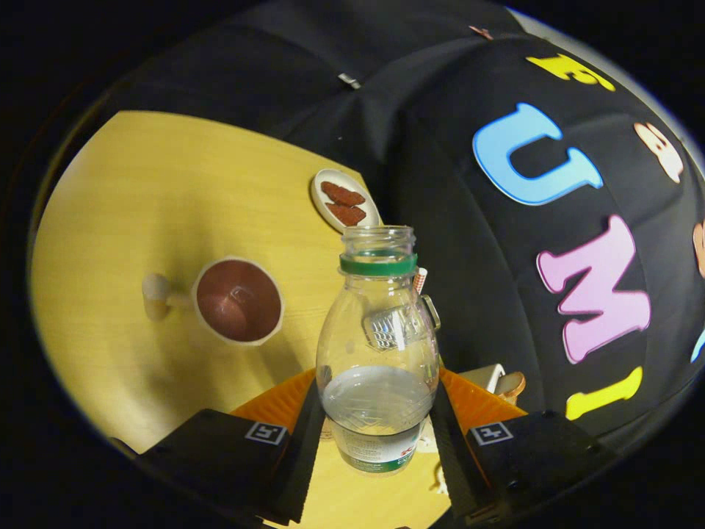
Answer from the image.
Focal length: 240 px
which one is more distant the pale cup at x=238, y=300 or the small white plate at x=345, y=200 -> the small white plate
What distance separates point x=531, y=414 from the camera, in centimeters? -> 5.5cm
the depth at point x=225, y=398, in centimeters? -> 20.9cm
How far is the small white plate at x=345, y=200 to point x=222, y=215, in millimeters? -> 328mm
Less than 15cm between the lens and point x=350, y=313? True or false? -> true
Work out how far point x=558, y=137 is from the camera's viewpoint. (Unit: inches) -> 14.6in
